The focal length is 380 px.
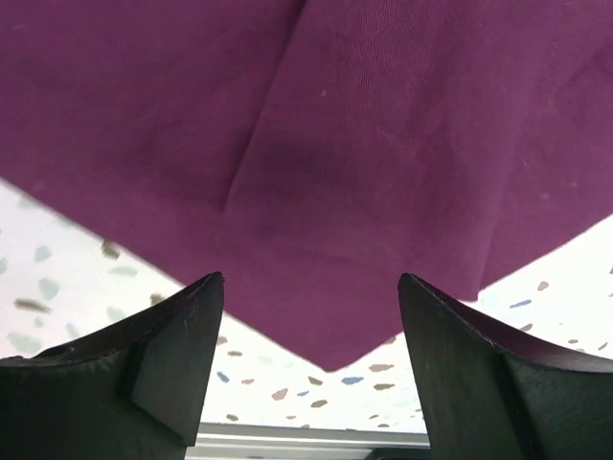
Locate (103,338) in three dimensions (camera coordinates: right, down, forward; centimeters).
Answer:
(-4.6, 2.2, 8.1)

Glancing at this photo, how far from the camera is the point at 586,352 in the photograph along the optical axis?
12.71 inches

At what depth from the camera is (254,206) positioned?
0.184 metres

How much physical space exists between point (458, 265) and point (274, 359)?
5.70 inches

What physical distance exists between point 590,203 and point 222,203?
0.661ft

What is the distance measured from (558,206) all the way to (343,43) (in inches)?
6.00

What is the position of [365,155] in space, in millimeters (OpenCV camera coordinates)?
(23, -37, 173)

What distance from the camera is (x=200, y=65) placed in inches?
5.49

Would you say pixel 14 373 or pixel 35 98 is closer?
pixel 14 373

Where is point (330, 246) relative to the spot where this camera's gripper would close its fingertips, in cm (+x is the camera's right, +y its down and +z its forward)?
(1.1, -1.2, 5.7)

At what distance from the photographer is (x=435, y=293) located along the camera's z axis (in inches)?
4.55

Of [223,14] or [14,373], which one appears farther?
[223,14]

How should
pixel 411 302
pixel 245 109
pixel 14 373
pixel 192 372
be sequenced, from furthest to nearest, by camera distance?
pixel 245 109, pixel 411 302, pixel 192 372, pixel 14 373

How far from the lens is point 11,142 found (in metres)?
0.152

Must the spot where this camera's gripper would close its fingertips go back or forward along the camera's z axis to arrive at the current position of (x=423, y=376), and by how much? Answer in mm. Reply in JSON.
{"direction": "back", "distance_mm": 36}

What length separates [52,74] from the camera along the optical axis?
136mm

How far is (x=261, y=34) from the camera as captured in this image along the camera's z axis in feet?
0.444

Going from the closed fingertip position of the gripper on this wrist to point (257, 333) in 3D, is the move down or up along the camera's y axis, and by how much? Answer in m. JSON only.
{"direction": "down", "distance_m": 0.047}

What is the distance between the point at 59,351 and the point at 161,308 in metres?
0.031

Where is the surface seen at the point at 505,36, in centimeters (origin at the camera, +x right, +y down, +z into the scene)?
(7.5, -7.8, 14.6)

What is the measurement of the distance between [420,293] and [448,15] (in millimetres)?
103

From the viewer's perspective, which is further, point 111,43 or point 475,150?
point 475,150

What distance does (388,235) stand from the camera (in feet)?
0.674

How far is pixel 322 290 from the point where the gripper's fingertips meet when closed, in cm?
8.0

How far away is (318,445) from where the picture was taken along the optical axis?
37.6 cm

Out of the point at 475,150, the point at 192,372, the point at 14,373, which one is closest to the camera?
the point at 14,373

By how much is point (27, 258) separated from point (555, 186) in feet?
0.914
